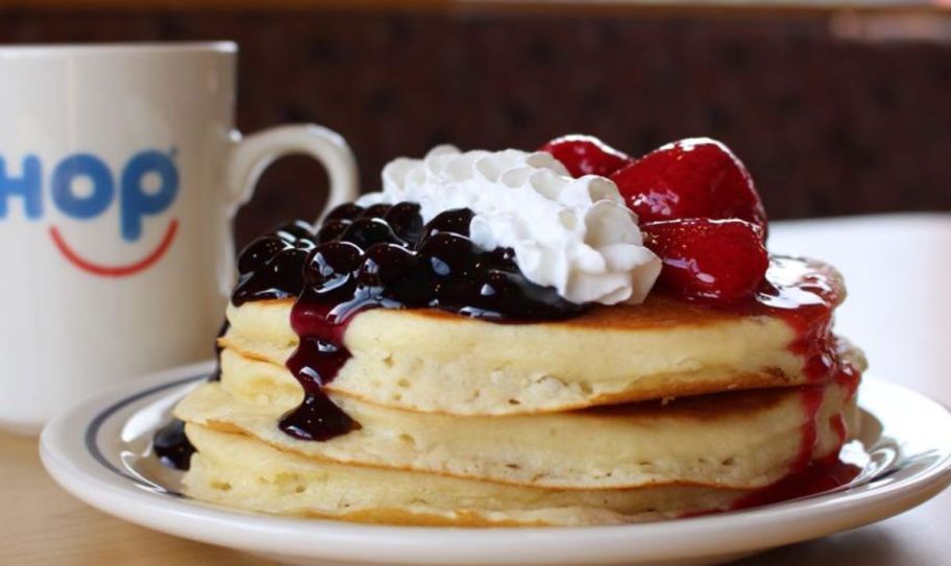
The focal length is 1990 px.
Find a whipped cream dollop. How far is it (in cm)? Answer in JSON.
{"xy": [534, 219], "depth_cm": 39.4}
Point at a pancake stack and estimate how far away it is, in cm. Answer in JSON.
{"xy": [525, 350], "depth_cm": 37.3}
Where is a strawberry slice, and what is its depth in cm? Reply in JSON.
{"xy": [690, 183], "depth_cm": 42.9}
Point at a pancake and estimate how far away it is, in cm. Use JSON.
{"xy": [551, 439], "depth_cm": 37.6}
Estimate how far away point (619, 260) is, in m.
0.384
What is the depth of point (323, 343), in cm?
38.9
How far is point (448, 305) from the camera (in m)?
0.380
